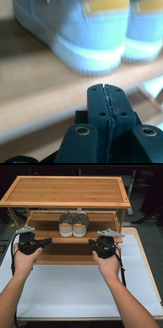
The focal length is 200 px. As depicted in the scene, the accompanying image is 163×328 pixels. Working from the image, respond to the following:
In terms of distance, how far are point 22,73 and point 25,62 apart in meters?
0.02

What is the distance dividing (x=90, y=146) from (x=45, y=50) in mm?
149

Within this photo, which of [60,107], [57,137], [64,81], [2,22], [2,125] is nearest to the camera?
[2,125]

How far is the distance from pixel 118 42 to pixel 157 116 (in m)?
0.28

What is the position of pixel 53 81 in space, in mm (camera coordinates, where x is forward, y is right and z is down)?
(164, -24, 1)

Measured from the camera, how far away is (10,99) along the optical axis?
0.14 meters

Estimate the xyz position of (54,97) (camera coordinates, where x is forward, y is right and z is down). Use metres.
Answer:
(0.150, -0.020, 0.012)

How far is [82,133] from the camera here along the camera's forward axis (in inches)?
2.72

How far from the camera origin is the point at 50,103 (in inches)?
5.70

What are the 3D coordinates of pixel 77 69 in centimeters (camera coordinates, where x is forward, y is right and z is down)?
(17.9, -0.4, -1.1)

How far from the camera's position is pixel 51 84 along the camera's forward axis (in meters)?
0.16

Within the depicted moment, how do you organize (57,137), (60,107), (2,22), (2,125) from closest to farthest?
(2,125) → (60,107) → (2,22) → (57,137)

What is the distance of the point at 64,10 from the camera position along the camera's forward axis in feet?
0.53

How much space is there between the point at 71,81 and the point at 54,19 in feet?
0.19

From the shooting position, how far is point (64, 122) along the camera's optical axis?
0.35 metres

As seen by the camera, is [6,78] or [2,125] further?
[6,78]

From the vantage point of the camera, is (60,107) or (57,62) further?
(57,62)

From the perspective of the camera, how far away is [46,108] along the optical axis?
0.463 feet

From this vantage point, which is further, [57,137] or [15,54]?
[57,137]

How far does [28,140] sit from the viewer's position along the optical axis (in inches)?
12.34

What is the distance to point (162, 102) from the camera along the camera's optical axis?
43.0cm

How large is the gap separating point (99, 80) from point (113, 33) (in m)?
0.04

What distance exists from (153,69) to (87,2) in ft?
0.33
